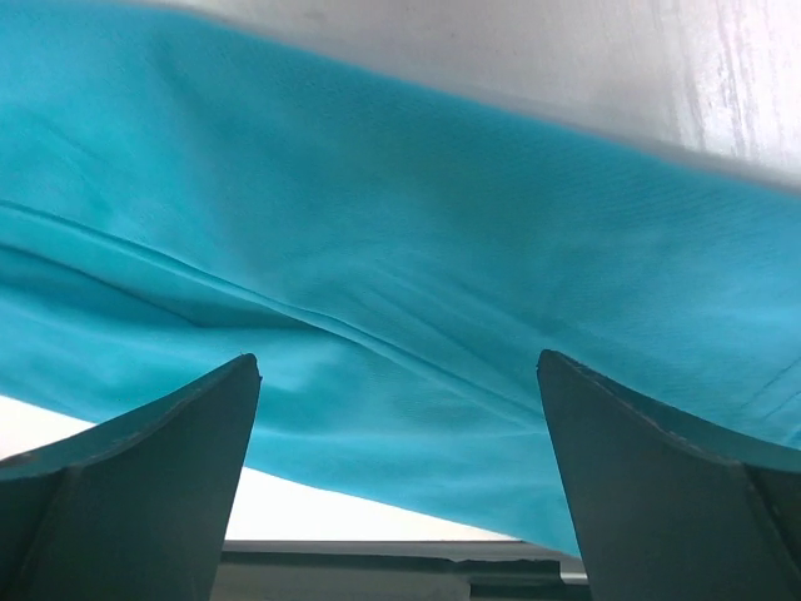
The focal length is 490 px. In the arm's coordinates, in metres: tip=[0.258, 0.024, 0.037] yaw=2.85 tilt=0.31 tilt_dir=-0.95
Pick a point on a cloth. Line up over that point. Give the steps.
Cloth: pixel (220, 193)
Where the gripper would land: (421, 299)
Error right in the picture ≈ -0.071 m
Error up in the picture ≈ 0.033 m
Picture right, in the arm's axes = (cos(yaw), sin(yaw)) = (cos(2.85), sin(2.85)) = (-0.958, 0.287)
Picture up, in the arm's axes = (-sin(yaw), cos(yaw)) = (-0.287, -0.958)
Move = error right · picture right + error up · picture up = -0.071 · (-0.958, 0.287) + 0.033 · (-0.287, -0.958) = (0.059, -0.052) m
Target = tip + move = (0.258, 0.024) + (0.059, -0.052) = (0.317, -0.028) m
Distance to move = √(0.059² + (-0.052)²) = 0.079 m
Lined up already (within 0.02 m)? 0.079 ≥ 0.02, so no
